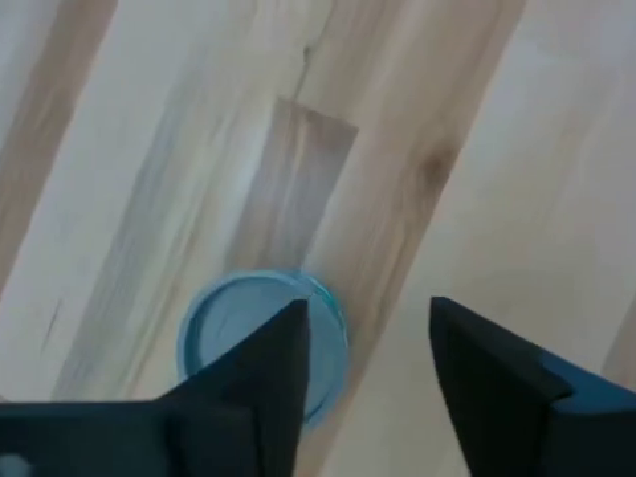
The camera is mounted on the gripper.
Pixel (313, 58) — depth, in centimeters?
Estimated at 19.7cm.
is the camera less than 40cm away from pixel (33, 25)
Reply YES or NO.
YES
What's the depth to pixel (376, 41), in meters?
About 0.192m from the camera.
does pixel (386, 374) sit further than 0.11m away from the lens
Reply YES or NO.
YES
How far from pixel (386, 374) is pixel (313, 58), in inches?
The distance is about 5.8in.
